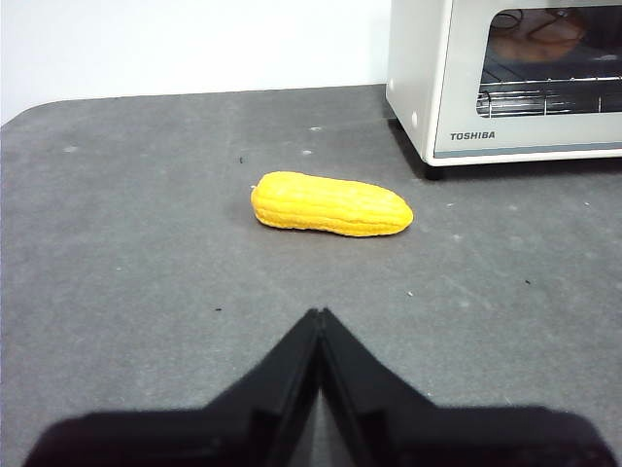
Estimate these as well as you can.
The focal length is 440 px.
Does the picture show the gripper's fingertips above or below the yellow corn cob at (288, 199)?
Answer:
The gripper's fingertips appear below the yellow corn cob at (288, 199) in the picture.
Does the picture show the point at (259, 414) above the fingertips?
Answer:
No.
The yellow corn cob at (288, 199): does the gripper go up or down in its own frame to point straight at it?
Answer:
Move the gripper down.
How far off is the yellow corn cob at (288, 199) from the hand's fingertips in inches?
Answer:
I'd put it at 9.5 inches.
